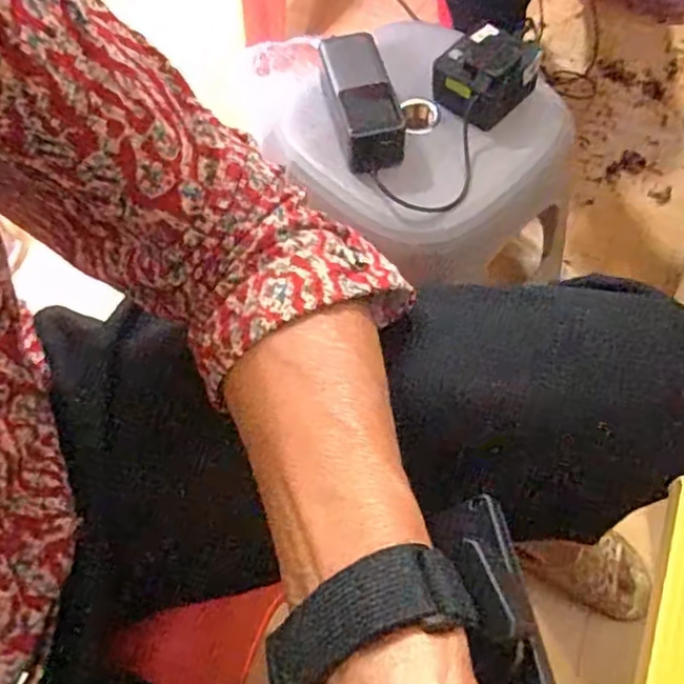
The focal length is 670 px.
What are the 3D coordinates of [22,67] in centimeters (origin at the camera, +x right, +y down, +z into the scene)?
(-10.2, -9.0, 21.2)

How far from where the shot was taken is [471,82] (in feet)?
1.939

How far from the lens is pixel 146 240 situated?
29.9 cm

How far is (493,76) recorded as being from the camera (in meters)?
0.582

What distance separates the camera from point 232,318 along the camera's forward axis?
278mm

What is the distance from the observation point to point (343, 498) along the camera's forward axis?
0.729 feet

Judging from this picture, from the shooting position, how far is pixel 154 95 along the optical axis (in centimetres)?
26.0

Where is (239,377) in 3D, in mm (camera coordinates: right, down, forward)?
(-41, 12, 274)

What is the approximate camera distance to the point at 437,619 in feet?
0.624

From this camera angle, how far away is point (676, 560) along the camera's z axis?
259 mm

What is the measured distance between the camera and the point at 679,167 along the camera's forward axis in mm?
971

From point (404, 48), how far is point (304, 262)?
1.602 feet

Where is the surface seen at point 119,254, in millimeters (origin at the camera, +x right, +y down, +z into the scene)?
(-102, -43, 310)
